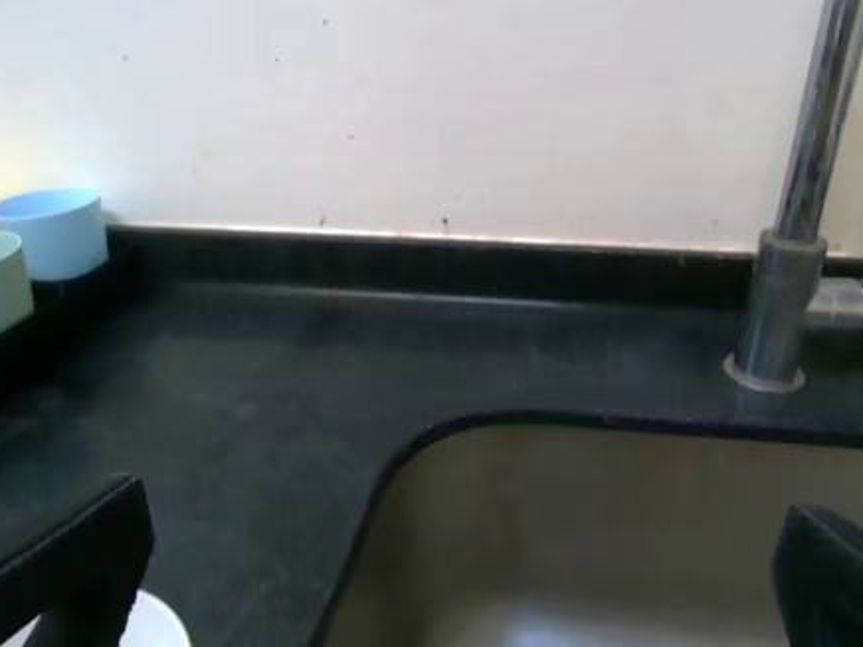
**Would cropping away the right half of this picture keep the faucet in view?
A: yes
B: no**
B

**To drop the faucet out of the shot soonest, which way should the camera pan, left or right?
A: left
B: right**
A

